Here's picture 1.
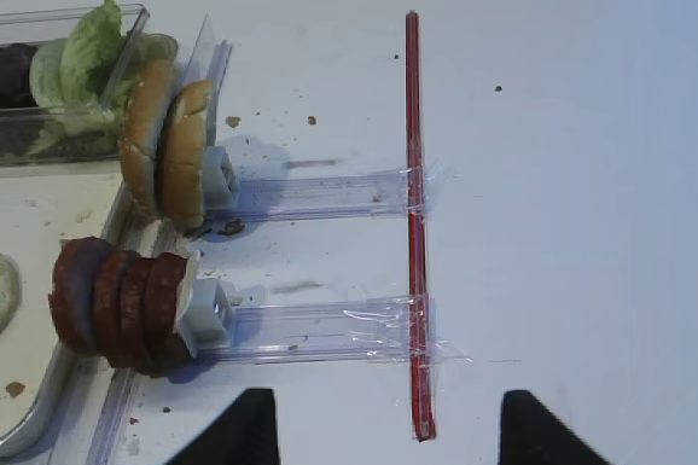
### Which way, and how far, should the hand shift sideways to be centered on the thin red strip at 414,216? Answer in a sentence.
Taken left-right from the claw, the thin red strip at 414,216 is located 1.9 cm right.

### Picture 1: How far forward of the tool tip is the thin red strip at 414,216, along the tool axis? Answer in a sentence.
Projected onto the approach axis, the distance from the fingertips to the thin red strip at 414,216 comes to 27.9 cm.

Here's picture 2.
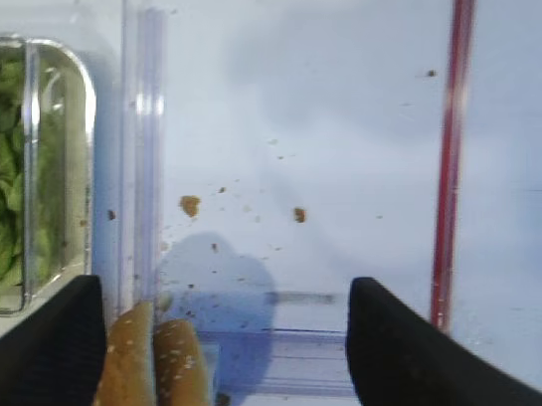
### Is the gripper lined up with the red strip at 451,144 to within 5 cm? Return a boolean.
False

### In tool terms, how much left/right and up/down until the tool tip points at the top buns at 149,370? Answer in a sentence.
The in-plane displacement between the gripper axis and the top buns at 149,370 amounts to 3.1 cm left and 7.1 cm down.

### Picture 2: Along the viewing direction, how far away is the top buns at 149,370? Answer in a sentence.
From where the picture was taken, the top buns at 149,370 are about 20.0 cm away.

